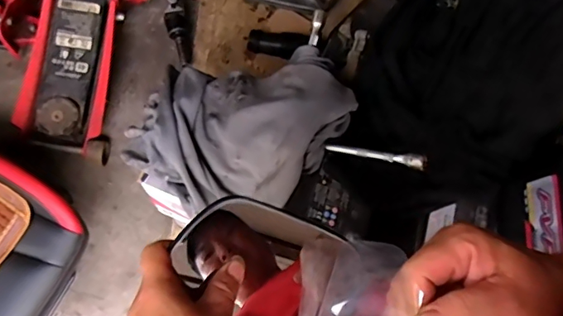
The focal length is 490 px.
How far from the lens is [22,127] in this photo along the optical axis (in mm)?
1328

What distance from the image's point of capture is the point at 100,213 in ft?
4.45

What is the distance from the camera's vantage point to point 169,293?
0.34 metres

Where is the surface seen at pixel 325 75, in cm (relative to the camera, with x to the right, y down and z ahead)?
(8.0, -14.8, 89.1)

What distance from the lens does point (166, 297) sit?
0.34 meters

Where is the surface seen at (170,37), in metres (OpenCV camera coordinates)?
(-0.346, -0.374, 1.536)

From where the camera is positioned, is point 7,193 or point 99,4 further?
point 99,4

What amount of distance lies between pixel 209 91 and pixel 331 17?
2.727 feet

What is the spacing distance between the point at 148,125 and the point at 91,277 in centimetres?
59.2

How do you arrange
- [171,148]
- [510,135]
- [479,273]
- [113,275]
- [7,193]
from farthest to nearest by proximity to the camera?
[113,275], [7,193], [171,148], [510,135], [479,273]

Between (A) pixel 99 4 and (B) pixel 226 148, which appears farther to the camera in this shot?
(A) pixel 99 4

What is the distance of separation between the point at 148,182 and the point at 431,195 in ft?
1.69

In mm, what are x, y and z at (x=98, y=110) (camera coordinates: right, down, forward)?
(-514, -134, 1393)

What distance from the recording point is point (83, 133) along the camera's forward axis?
1369 mm

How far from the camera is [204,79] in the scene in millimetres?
965

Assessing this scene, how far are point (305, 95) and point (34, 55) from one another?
34.69 inches

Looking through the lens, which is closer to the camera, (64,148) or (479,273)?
(479,273)

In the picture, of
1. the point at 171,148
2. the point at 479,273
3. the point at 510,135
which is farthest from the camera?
the point at 171,148

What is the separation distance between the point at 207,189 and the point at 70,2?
2.633ft

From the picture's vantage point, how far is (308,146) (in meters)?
0.84

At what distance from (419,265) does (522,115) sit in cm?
52.9

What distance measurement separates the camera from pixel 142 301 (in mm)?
344

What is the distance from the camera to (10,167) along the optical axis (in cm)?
109.2
